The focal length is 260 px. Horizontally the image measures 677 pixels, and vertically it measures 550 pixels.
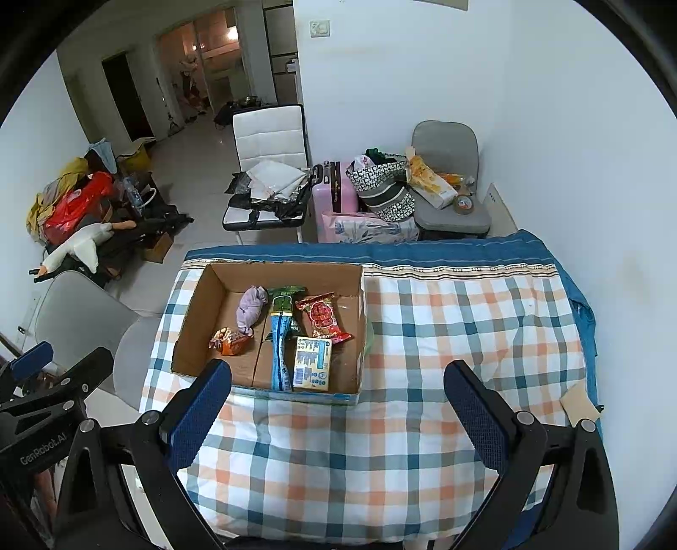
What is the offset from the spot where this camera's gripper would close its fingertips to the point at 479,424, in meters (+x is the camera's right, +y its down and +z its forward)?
(0.050, 0.012, -0.057)

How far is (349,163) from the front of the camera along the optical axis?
51.41 inches

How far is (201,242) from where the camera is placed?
1.758 m

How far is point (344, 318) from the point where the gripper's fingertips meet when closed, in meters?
0.429

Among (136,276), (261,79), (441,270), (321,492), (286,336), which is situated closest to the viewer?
(321,492)

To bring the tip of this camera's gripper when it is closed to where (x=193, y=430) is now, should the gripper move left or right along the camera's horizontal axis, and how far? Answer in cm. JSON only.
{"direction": "left", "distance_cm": 5.0}

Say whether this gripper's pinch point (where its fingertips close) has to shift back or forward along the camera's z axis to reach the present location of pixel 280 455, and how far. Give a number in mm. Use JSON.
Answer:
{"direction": "forward", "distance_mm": 265}

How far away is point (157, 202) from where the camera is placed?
5.858 feet

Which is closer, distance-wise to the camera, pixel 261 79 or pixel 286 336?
pixel 286 336

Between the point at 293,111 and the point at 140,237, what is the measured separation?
4.559 ft

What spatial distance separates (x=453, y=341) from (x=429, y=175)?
96.6 cm

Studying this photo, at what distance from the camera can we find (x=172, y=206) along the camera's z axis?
1.716m

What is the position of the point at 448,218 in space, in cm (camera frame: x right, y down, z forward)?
(55.0, -33.4, 115.5)

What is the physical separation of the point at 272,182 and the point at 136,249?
1.387m

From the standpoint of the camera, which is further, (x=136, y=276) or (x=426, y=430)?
(x=136, y=276)

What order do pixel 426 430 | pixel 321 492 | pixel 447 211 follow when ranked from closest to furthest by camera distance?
pixel 321 492, pixel 426 430, pixel 447 211

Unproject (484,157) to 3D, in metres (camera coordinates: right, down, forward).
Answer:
(0.827, -0.718, 1.149)

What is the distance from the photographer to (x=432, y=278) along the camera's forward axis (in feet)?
1.966

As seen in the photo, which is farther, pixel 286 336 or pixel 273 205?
pixel 273 205

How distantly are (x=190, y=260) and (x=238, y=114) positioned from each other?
954 mm

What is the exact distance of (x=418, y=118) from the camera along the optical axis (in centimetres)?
110.1

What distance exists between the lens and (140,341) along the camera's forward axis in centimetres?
85.3

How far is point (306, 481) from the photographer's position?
366 mm

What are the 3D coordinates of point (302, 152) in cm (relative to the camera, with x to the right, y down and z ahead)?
(-18.0, -72.9, 128.4)

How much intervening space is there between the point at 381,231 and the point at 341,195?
0.268 metres

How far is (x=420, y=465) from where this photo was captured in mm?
379

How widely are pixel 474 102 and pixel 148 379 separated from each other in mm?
1714
